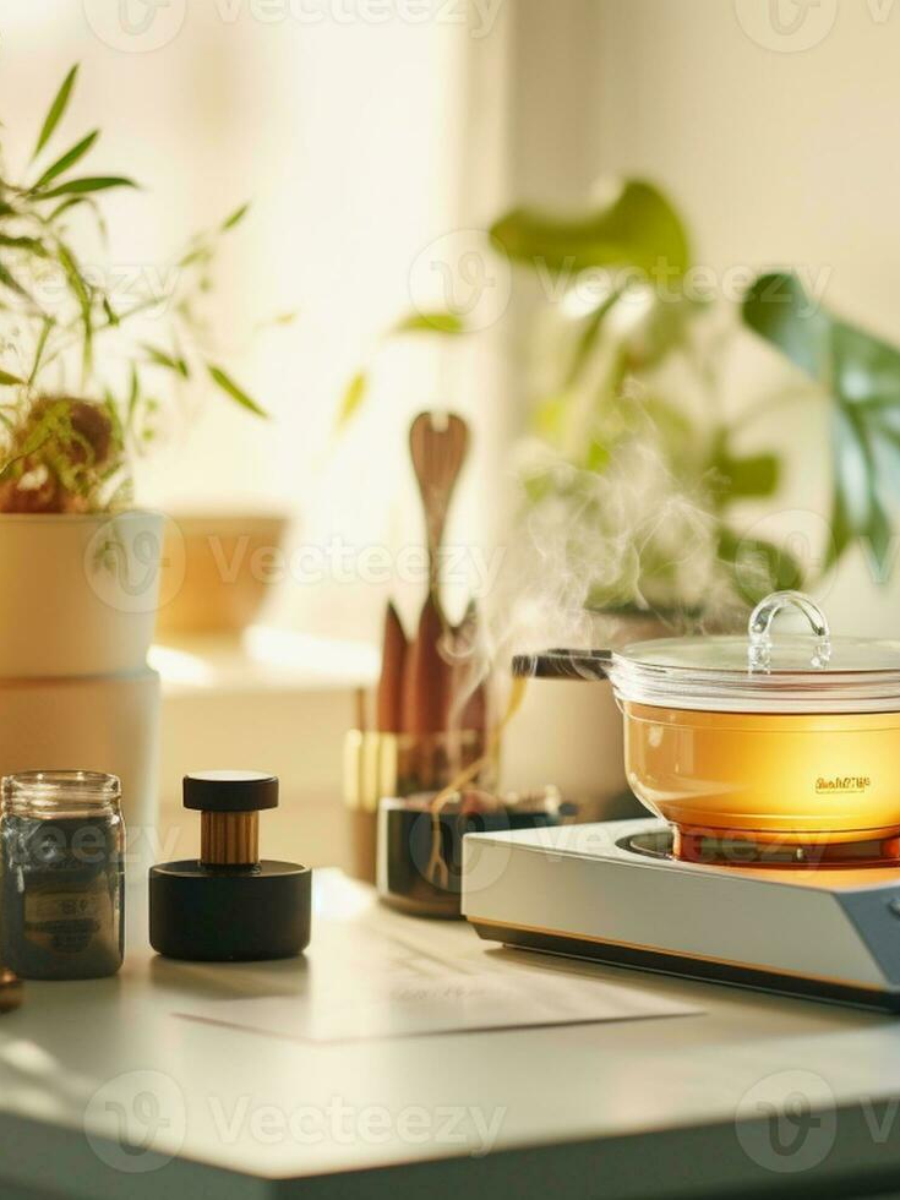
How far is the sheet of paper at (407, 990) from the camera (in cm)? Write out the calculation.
Edge pixels: (178, 1017), (626, 986)
Physical size ≈ 20.0 cm
Size in pixels = sqrt((626 - 178)^2 + (1017 - 986)^2) = 449 px
Focal length ≈ 5020 px
Depth = focal length * physical size / size in pixels = 5020 * 20.0 / 449 = 223.6 cm
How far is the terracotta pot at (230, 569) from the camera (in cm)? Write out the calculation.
Edge pixels: (161, 573), (276, 573)
Physical size ≈ 6.9 cm
Size in pixels = 276 - 161 = 115 px
Depth = focal length * physical size / size in pixels = 5020 * 6.9 / 115 = 301.2 cm
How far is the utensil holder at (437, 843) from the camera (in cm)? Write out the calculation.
Edge pixels: (377, 817), (564, 817)
Physical size ≈ 9.1 cm
Size in pixels = 564 - 377 = 187 px
Depth = focal length * physical size / size in pixels = 5020 * 9.1 / 187 = 244.3 cm
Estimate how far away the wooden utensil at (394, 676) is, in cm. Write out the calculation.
Edge pixels: (394, 603), (384, 733)
Physical size ≈ 6.7 cm
Size in pixels = sqrt((394 - 384)^2 + (733 - 603)^2) = 130 px
Depth = focal length * physical size / size in pixels = 5020 * 6.7 / 130 = 258.7 cm
